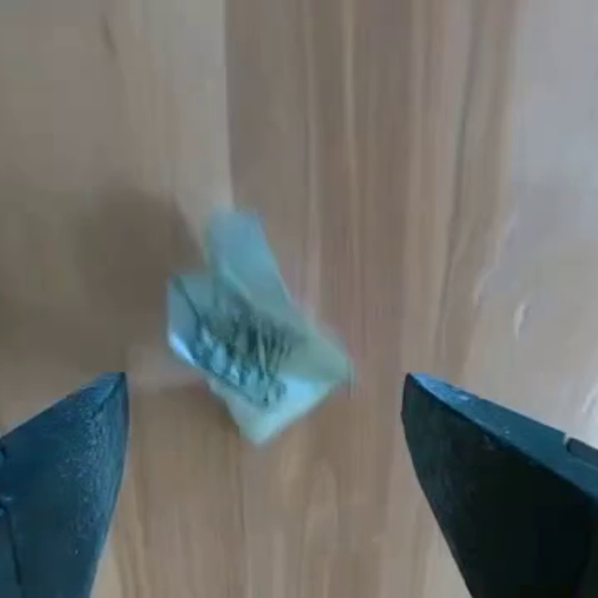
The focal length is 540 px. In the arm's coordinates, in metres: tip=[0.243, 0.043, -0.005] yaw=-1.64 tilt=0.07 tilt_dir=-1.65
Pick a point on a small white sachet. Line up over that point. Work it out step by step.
Small white sachet: pixel (269, 359)
Going straight down, the gripper lands at: (272, 393)
Gap right in the picture ~ -0.002 m
Gap up in the picture ~ 0.009 m
Picture right, in the arm's axes = (cos(yaw), sin(yaw)) = (cos(-1.64), sin(-1.64)) = (-0.069, -0.998)
Picture up, in the arm's axes = (-sin(yaw), cos(yaw)) = (0.998, -0.069)
Move = gap right * picture right + gap up * picture up = -0.002 * (-0.069, -0.998) + 0.009 * (0.998, -0.069) = (0.009, 0.001) m
Target = tip + move = (0.243, 0.043) + (0.009, 0.001) = (0.252, 0.044) m
Length of the move = sqrt(0.009**2 + 0.001**2) = 0.009 m
Lined up already (within 0.02 m)? 0.009 < 0.02, so yes
